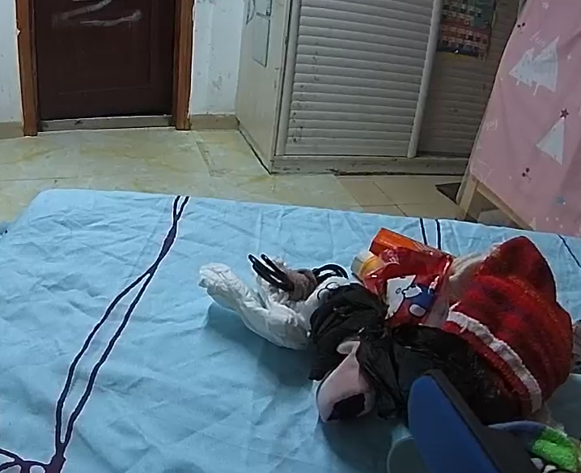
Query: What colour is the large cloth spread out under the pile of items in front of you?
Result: Light blue
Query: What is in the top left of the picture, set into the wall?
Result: A door
Query: Camera distance of the point at x=557, y=447? Answer in centimeters. A rough figure will do. Format: JSON
Result: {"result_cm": 16}
Query: Could you estimate how far the black plastic bag at x=358, y=329 is from the camera? Answer in centimeters. A rough figure will do. Format: JSON
Result: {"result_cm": 23}
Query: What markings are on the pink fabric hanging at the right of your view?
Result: White tree-like triangle shapes
